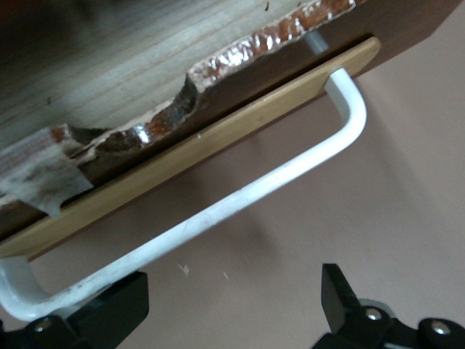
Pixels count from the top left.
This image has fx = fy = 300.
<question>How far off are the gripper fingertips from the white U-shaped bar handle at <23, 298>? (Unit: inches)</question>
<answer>approx. 3.7 inches</answer>
